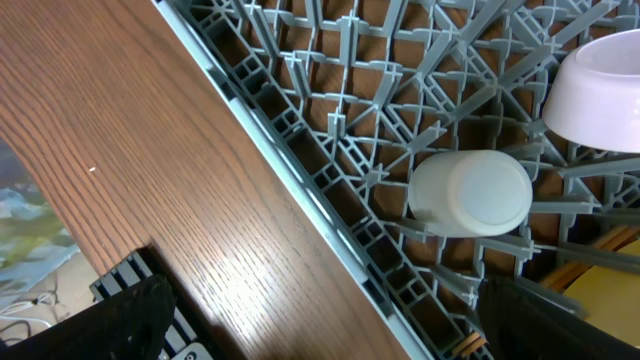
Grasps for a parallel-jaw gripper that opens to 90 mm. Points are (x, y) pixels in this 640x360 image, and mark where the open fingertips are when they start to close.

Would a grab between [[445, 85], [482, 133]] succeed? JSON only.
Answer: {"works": true}

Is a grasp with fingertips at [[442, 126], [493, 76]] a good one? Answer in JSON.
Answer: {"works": false, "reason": "blocked"}

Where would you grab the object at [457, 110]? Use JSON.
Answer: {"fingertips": [[456, 91], [480, 118]]}

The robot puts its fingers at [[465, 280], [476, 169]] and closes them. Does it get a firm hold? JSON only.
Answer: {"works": false, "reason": "finger_hits_object"}

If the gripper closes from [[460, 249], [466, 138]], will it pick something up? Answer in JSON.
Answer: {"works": true}

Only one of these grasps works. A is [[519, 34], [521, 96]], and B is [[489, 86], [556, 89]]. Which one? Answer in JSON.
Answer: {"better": "A", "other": "slips"}

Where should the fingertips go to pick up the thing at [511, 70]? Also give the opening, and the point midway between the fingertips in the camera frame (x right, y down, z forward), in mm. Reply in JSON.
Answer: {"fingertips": [[504, 66], [542, 69]], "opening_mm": 32, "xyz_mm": [171, -96, 274]}

